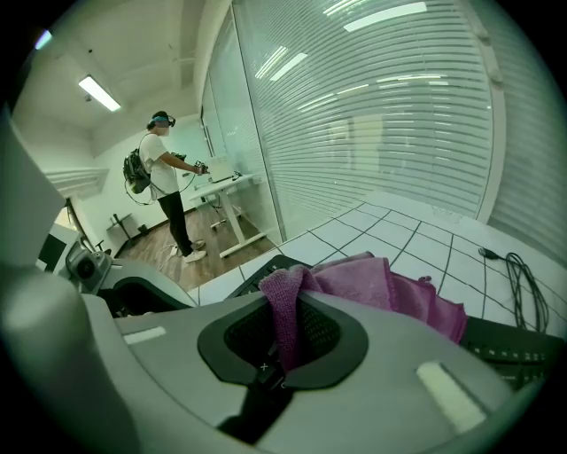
Where along the depth axis is the point at [300, 309], counting from the camera?
About 8.2 centimeters from the camera.
Measure the point at [382, 148] to the point at [300, 309], straight line.
Around 46.5 centimeters.
Depth to the point at [220, 247], please.
The point at [220, 247] sits about 162.6 centimeters away.
In terms of distance to the camera, which is greater: the point at [272, 202] or the point at [382, 148]?
That's the point at [272, 202].
Estimate the distance between the camera and the point at [342, 178].
48.8 centimeters, roughly.
Work out which of the point at [326, 211] and the point at [379, 223] is closer to the camera.
Going with the point at [379, 223].
